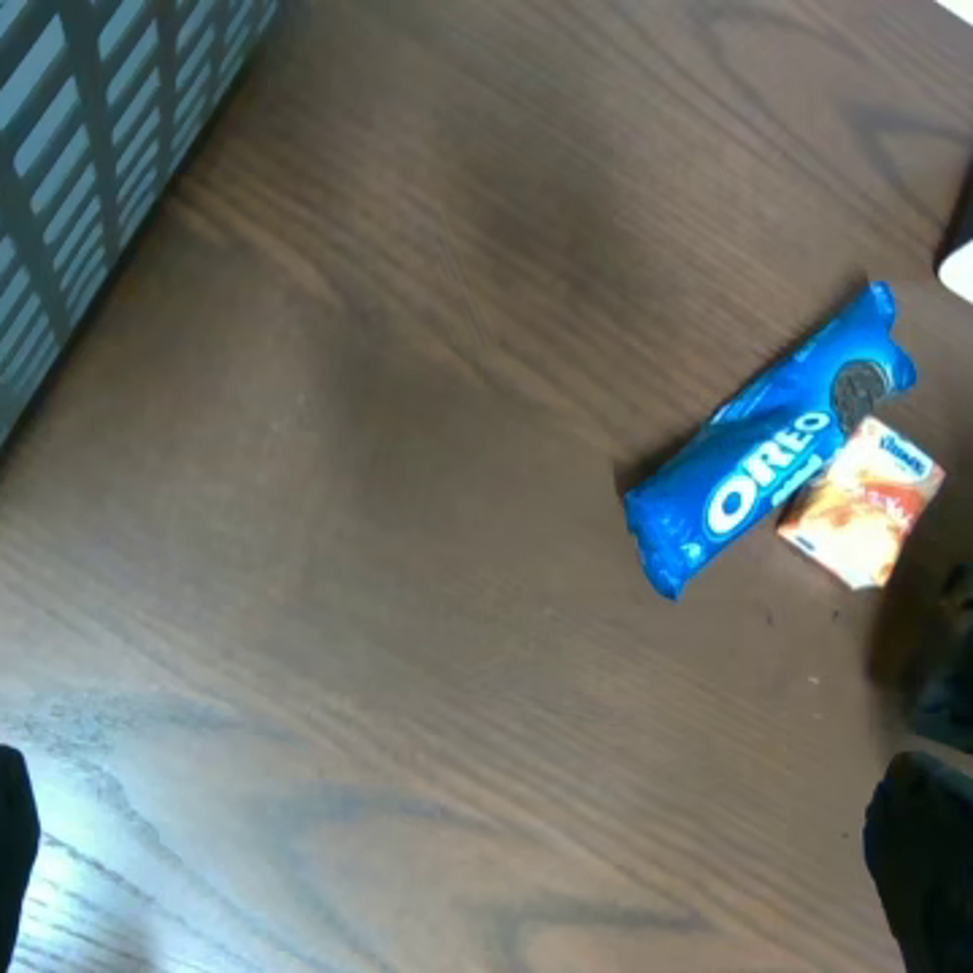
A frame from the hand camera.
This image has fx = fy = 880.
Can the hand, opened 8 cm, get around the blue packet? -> Yes
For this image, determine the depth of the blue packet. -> Roughly 40.9 cm
